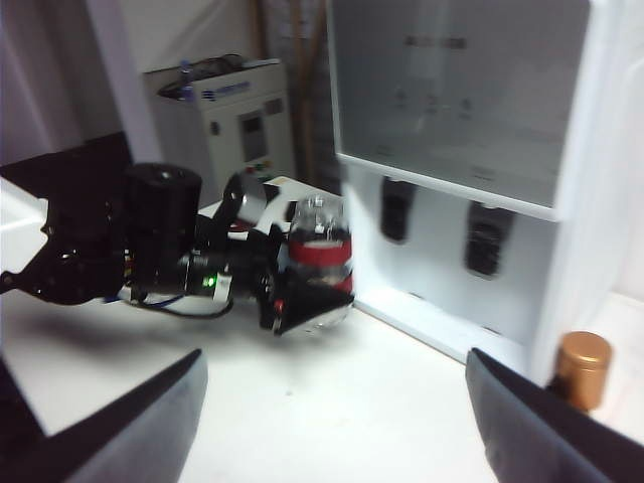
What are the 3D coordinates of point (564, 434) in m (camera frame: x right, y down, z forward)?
(0.035, 0.029, 0.068)

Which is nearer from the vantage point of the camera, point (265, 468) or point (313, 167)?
point (265, 468)

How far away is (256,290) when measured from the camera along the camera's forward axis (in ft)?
1.397

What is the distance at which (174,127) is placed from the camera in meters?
2.064

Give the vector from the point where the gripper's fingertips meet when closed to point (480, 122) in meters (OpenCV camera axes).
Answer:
(0.131, -0.132, 0.272)

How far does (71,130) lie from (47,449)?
4.123 meters

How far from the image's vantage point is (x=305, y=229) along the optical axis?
42.3 cm

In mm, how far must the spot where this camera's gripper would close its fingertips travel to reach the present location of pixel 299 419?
407

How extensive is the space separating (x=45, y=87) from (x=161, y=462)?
4033mm

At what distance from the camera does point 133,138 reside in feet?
7.932

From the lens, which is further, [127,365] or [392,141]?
[127,365]

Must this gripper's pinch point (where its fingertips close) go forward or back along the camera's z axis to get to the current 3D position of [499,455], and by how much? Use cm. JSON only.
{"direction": "back", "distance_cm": 1.9}

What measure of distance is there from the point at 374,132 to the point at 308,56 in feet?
6.414

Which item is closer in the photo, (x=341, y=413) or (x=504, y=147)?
(x=504, y=147)

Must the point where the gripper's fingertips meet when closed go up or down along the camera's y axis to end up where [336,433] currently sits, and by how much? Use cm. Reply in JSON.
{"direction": "down", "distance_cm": 15.5}

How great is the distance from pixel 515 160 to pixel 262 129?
1.882m

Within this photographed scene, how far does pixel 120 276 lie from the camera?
396 mm

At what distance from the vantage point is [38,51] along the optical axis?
3258 millimetres

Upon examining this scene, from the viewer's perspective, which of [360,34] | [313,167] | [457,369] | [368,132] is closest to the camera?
[360,34]

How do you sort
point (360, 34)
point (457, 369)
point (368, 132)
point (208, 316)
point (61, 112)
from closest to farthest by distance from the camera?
point (360, 34) → point (368, 132) → point (457, 369) → point (208, 316) → point (61, 112)

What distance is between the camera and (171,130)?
209.6 cm

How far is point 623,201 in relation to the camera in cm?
47.6

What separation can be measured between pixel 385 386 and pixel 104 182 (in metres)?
3.050

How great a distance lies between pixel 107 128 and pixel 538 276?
396.7cm

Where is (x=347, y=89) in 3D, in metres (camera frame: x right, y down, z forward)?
(0.019, -0.147, 0.445)

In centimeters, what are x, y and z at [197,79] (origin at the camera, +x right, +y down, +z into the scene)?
(-54.0, -66.6, 190.9)

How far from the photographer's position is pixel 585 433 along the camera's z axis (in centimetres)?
6.9
